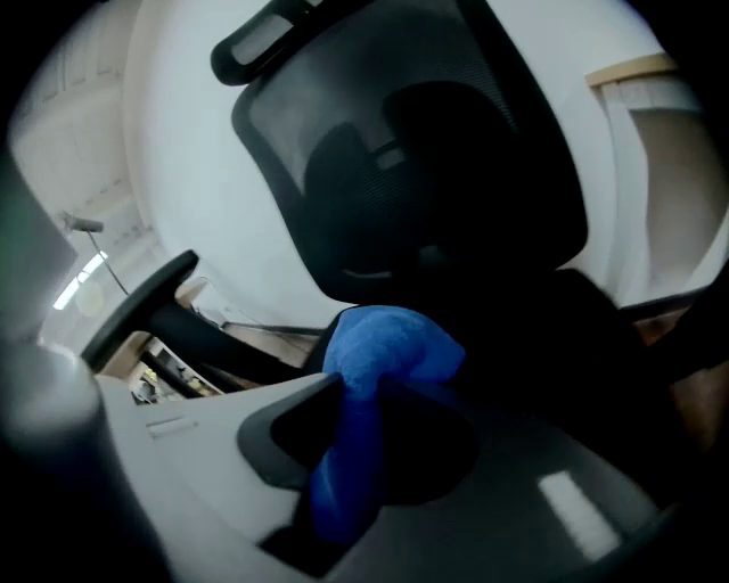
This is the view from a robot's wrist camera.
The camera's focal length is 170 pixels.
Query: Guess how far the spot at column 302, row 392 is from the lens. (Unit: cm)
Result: 7.1 cm, roughly.
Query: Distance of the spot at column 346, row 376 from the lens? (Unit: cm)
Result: 9.8 cm or so.
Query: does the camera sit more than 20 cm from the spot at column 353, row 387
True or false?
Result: false
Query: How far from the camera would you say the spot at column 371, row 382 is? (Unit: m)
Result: Around 0.096 m.
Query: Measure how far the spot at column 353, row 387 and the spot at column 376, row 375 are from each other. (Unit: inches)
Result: roughly 0.6 in
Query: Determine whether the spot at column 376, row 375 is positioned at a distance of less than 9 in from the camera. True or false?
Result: true
